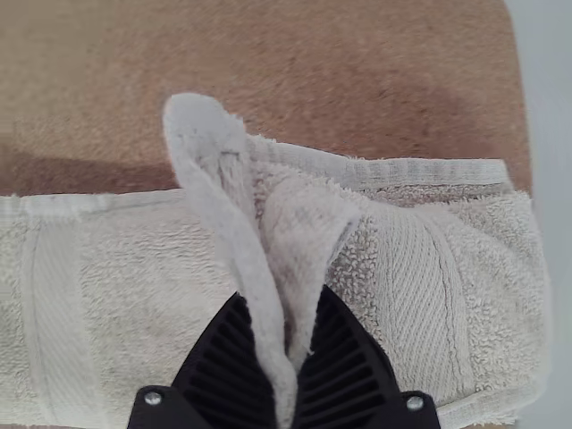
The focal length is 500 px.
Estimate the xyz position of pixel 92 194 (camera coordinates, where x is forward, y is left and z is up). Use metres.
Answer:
(0.181, 0.079, 0.012)

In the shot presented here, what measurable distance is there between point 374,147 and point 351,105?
0.067ft

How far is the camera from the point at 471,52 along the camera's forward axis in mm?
215

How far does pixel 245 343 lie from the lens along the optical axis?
0.401ft

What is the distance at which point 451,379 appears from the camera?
0.164 meters

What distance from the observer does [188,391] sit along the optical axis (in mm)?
100

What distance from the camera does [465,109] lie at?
21.1cm

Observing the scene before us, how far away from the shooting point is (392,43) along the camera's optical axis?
211 mm

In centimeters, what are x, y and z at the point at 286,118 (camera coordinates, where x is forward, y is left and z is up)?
(20.3, 0.3, 4.5)

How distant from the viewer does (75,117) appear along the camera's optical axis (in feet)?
0.641

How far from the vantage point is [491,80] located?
0.214 m

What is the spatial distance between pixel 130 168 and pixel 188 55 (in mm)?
56

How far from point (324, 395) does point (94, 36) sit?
18.8cm

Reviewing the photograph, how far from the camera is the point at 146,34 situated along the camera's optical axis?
0.202 m

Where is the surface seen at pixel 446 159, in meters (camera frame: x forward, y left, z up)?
(0.207, -0.068, 0.029)

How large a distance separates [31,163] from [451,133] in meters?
0.191

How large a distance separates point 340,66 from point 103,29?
11.3cm

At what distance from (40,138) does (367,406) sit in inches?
7.03
